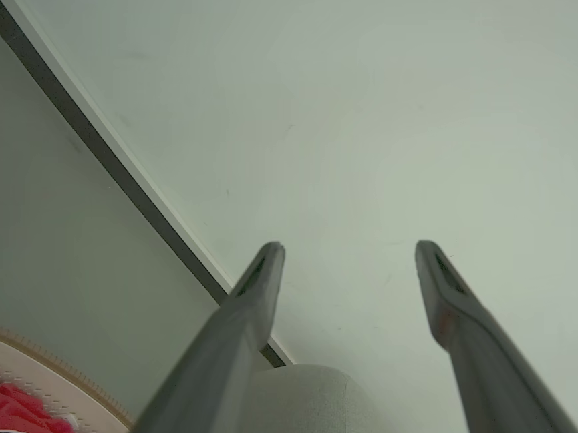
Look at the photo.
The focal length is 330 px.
d(the basket located at (13, 360), the spot at pixel (343, 352)) ... 76.4 cm.
farther-by the spot at pixel (566, 309) vs the basket located at (13, 360) ... 37.5 cm.
depth reading for the spot at pixel (117, 334) ... 62.0 cm.
